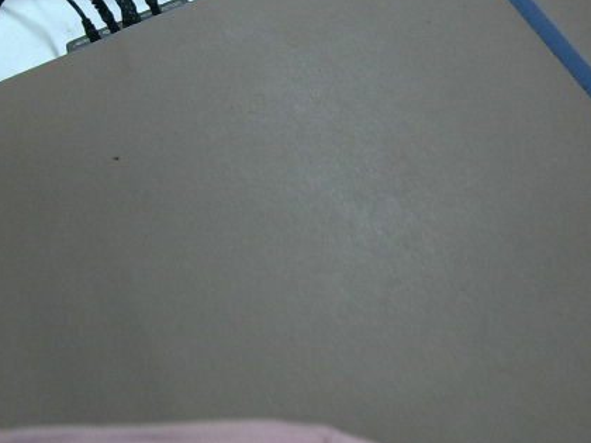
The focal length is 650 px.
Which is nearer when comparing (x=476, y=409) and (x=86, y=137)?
(x=476, y=409)

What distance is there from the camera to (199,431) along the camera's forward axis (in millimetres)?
243

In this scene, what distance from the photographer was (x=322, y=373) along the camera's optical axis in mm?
247

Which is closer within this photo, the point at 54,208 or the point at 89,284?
the point at 89,284

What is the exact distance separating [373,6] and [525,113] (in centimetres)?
9.9

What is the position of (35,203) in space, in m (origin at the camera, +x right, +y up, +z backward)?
(-0.119, 0.008, -0.307)

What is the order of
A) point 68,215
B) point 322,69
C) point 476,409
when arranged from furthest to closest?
point 322,69, point 68,215, point 476,409

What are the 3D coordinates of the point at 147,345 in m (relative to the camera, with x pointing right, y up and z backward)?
(-0.060, -0.050, -0.264)

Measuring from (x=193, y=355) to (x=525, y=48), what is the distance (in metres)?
0.210

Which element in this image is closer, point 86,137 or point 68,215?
point 68,215

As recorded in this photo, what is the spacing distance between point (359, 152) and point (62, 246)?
0.138 meters

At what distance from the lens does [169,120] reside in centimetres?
32.0

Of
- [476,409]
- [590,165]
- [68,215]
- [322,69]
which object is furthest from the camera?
[322,69]

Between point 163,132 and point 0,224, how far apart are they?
84 mm

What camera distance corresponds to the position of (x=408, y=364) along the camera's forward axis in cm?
24.4

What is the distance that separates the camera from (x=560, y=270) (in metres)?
0.254

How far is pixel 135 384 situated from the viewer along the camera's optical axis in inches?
10.09

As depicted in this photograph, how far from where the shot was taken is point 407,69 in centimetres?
31.5

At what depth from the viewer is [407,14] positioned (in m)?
0.332

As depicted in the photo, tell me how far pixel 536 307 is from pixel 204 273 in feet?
0.445

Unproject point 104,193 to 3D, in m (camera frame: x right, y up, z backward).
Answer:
(-0.087, 0.013, -0.304)

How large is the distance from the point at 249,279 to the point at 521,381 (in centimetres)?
11.5

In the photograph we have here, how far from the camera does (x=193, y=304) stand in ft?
0.885
